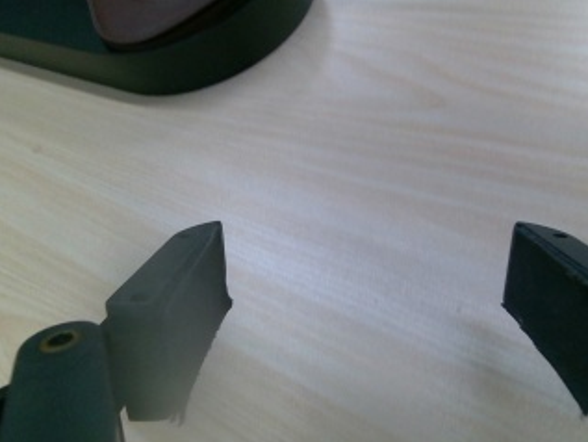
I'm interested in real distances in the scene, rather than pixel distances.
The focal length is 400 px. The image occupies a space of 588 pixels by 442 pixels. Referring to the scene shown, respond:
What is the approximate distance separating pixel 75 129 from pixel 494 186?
0.734 ft

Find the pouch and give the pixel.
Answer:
[136,13]

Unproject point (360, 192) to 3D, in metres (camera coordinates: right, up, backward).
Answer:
(0.028, 0.012, -0.168)

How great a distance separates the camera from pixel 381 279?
15.0 cm

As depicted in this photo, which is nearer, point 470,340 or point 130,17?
point 470,340

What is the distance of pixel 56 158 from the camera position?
0.232 meters

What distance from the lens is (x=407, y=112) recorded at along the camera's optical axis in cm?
18.0

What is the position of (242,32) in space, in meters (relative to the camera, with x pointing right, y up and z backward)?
(-0.026, 0.095, -0.206)

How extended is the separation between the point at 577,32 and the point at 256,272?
7.10 inches

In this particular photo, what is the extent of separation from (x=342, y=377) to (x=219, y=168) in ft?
0.362

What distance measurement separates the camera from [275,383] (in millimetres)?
144

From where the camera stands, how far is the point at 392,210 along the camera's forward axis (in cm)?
16.0

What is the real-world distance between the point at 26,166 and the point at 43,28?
5.08 inches

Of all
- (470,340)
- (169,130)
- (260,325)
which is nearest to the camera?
(470,340)

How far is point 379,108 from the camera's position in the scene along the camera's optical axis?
18.5 centimetres

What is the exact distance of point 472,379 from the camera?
126 mm

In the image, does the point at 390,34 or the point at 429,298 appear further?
the point at 390,34

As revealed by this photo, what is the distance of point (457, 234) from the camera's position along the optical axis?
14.8 centimetres
